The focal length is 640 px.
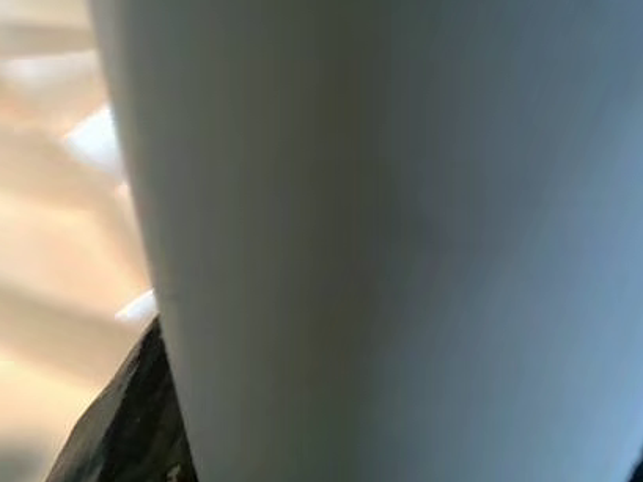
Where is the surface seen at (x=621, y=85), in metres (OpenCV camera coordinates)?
(0.021, -0.011, 0.045)

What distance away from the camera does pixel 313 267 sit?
0.174 feet

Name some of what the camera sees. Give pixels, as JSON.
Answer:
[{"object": "close white round table leg", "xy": [442, 222]}]

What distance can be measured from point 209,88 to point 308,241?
1.5 centimetres

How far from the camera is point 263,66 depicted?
4.7 cm

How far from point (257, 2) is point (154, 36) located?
1.0cm

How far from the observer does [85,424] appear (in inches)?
2.60

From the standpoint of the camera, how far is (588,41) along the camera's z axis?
1.70 inches

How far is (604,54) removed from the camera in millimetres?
44

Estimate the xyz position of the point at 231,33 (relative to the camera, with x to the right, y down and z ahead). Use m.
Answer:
(-0.007, -0.015, 0.047)

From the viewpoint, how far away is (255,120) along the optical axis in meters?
0.05

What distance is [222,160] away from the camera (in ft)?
0.17

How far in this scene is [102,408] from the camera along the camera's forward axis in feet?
0.22
